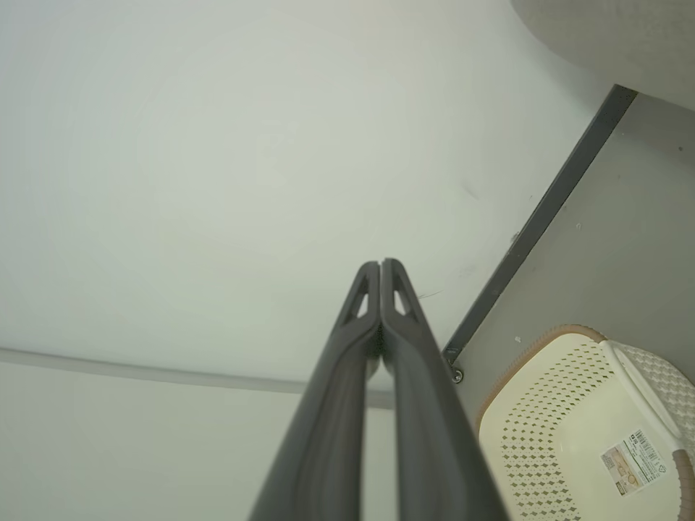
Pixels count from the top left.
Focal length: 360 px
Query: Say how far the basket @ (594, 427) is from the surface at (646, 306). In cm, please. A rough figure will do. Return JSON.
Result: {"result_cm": 19}
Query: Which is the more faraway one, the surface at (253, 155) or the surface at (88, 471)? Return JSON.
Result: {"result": "surface at (88, 471)"}
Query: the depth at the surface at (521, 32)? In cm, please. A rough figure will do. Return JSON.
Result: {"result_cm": 47}
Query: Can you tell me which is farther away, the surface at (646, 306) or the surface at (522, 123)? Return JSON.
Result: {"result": "surface at (522, 123)"}
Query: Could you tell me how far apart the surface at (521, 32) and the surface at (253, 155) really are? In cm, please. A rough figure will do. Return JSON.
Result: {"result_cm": 41}
